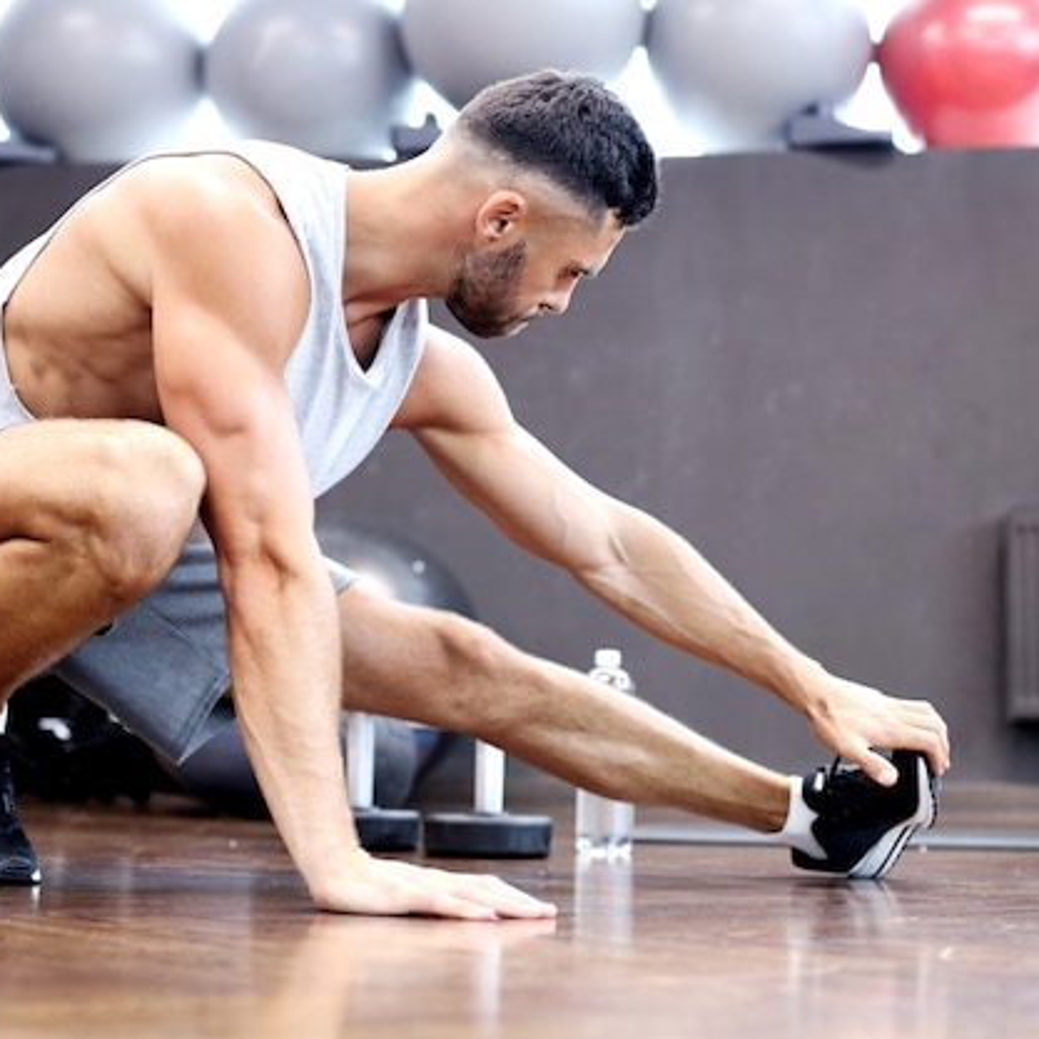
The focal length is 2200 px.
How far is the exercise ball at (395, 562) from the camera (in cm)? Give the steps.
Edge pixels: (319, 521), (474, 612)
True size ≈ 37.5 cm
Size in pixels = sqrt((474 - 319)^2 + (612 - 521)^2) = 180 px
Depth = focal length * true size / size in pixels = 2200 * 37.5 / 180 = 458.3 cm
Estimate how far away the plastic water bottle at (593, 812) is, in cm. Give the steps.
Edge pixels: (604, 647), (603, 859)
True size ≈ 29.5 cm
Size in pixels = sqrt((604 - 603)^2 + (859 - 647)^2) = 212 px
Depth = focal length * true size / size in pixels = 2200 * 29.5 / 212 = 306.1 cm
